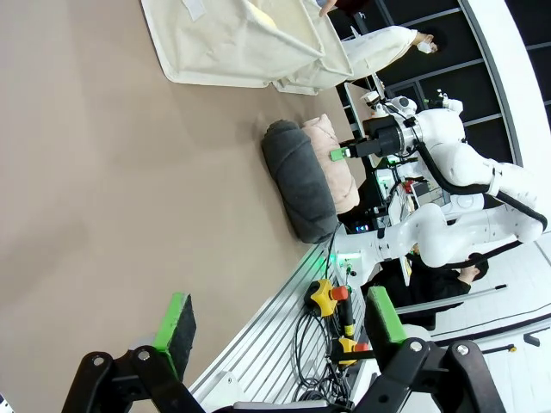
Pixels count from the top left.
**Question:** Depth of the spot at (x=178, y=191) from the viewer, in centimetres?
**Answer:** Maybe 32.9 cm.

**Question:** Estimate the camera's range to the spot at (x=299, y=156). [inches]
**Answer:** 19.0 in or so.

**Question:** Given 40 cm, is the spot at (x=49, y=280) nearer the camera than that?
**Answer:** Yes

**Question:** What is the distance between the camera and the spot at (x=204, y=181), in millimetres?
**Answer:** Close to 368 mm.

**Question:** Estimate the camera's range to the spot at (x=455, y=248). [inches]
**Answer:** 31.8 in, roughly.

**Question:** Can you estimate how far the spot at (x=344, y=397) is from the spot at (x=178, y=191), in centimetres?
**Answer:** Around 81.1 cm.

